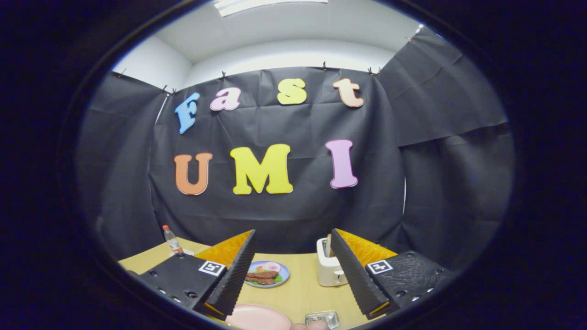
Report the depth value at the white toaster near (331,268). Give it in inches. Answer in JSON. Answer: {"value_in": 12.9}
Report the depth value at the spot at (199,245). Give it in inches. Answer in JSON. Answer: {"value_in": 23.9}
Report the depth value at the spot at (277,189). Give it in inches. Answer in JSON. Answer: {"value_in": 31.2}
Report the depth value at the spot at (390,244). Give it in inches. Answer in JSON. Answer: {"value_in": 28.2}
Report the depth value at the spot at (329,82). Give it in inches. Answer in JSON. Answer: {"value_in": 34.8}
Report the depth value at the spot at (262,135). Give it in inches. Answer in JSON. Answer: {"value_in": 32.3}
